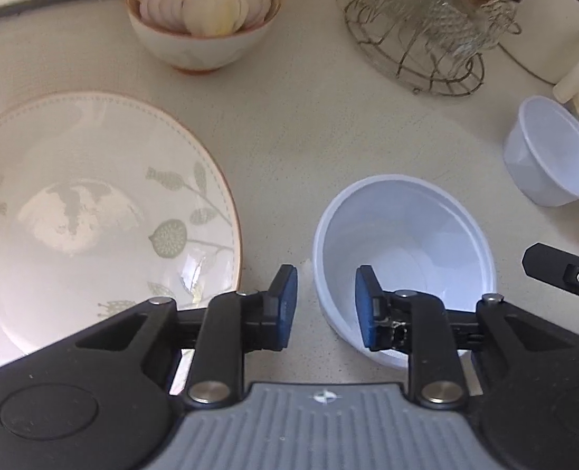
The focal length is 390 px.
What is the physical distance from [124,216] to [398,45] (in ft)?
0.97

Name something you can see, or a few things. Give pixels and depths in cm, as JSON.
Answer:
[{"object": "pale blue plastic bowl", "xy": [407, 242], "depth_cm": 25.4}, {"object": "large leaf-patterned plate", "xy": [75, 216], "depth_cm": 21.0}]

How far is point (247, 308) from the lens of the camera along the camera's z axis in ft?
0.34

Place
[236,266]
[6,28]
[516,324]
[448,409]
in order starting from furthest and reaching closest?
[6,28] > [236,266] > [516,324] > [448,409]

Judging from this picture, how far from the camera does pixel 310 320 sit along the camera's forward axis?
0.797ft

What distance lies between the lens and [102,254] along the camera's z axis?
0.21m

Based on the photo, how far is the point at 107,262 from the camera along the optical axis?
0.20 metres

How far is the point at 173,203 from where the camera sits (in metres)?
0.22

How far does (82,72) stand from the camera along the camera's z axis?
0.27 metres

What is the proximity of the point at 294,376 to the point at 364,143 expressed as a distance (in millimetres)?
187

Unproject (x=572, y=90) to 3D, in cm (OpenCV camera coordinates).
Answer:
(33.6, -16.4, 36.0)

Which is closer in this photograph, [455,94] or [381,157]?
[381,157]

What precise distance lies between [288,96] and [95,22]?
7.83 inches

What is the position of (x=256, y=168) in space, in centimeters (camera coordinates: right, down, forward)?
(-2.3, -4.7, 27.6)

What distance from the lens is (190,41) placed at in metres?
0.23

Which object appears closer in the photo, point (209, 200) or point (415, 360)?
point (415, 360)

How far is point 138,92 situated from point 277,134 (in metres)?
0.12

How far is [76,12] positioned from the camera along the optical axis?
0.29m
